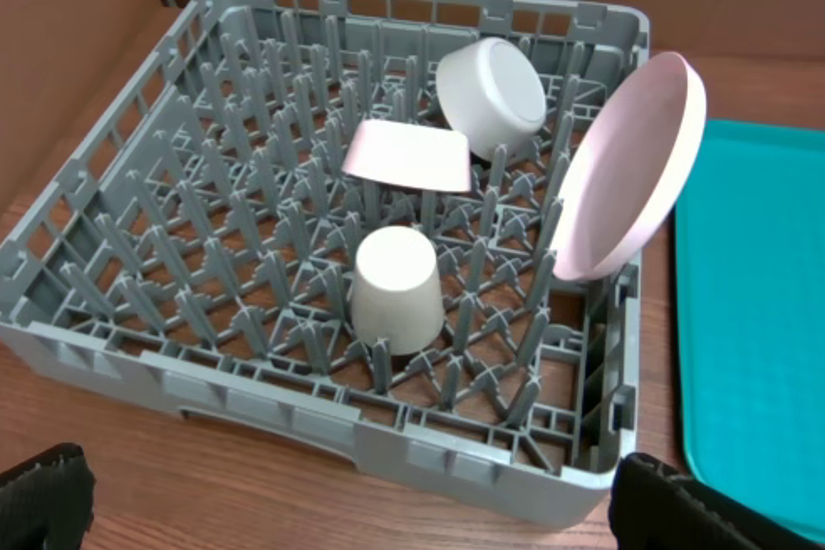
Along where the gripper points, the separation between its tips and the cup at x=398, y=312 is 27cm.
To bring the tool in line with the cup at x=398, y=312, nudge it right.
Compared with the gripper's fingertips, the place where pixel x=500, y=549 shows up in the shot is lower.
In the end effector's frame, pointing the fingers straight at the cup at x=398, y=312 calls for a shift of 3cm to the right and 12cm down.
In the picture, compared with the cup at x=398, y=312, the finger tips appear lower.
